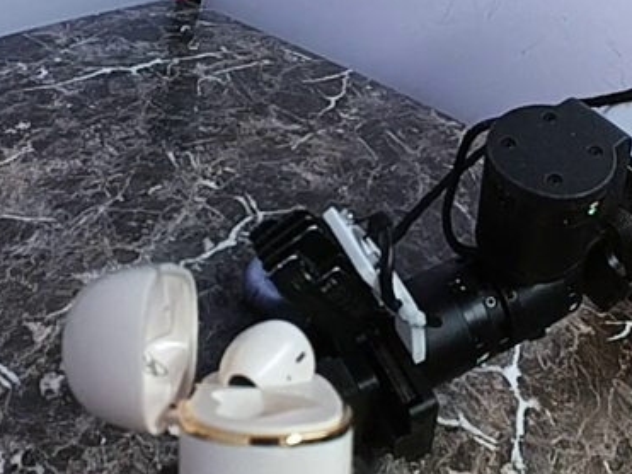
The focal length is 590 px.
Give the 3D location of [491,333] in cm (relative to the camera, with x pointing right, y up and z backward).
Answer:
(8.4, -4.7, -27.1)

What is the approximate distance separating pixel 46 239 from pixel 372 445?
0.761 feet

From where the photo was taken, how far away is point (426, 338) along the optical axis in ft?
0.856

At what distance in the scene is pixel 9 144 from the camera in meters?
0.405

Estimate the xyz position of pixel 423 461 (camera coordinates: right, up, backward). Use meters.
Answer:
(0.060, -0.123, -0.304)

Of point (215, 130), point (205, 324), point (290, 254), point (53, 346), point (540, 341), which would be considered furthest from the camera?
point (215, 130)

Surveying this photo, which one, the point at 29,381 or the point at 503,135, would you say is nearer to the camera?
the point at 503,135

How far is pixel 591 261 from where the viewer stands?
0.288 m

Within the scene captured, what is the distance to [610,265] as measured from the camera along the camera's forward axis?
0.282 metres

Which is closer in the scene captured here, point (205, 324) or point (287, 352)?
point (287, 352)

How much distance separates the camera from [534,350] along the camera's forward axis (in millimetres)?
411

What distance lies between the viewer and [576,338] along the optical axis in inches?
17.30

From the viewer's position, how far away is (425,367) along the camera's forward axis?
262 mm

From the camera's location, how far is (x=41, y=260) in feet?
1.078

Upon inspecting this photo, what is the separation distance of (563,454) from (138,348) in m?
0.346

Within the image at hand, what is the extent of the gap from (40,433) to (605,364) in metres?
0.400

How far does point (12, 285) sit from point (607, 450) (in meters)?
0.392

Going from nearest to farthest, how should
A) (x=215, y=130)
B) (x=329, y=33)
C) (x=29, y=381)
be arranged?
(x=29, y=381)
(x=215, y=130)
(x=329, y=33)

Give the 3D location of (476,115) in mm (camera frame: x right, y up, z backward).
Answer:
(229, 168, -797)

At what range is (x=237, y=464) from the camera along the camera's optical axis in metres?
0.061

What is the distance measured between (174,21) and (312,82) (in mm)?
215

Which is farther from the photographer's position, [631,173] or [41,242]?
[41,242]

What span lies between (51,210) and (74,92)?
181mm
